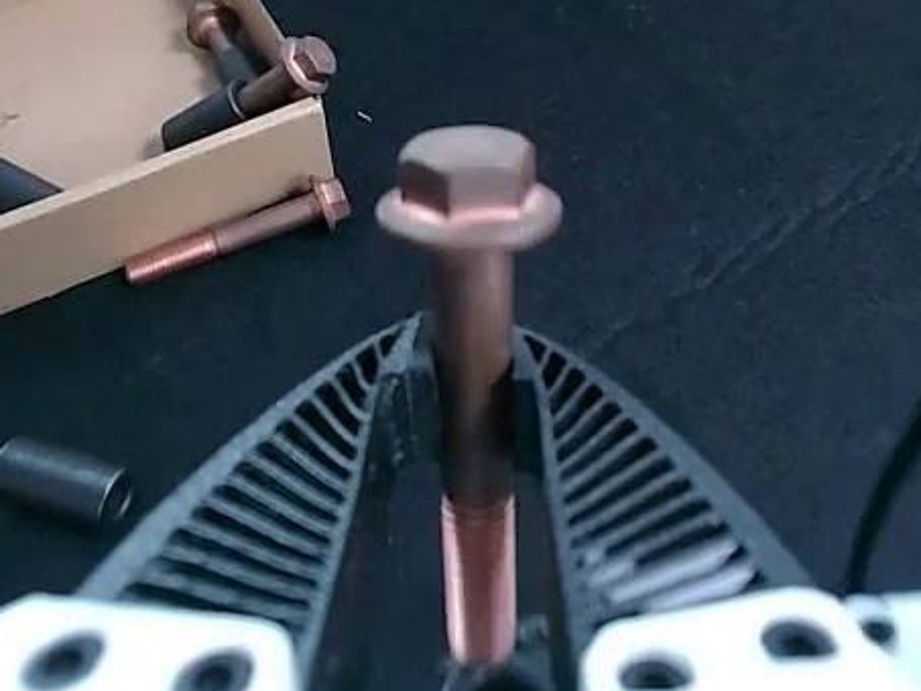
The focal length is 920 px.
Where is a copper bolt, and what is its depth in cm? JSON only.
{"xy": [322, 204], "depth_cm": 31.1}
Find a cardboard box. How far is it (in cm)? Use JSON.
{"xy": [37, 41], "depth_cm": 36.3}
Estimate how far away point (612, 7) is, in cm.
40.2
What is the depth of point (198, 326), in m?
0.298
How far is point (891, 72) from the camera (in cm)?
38.7
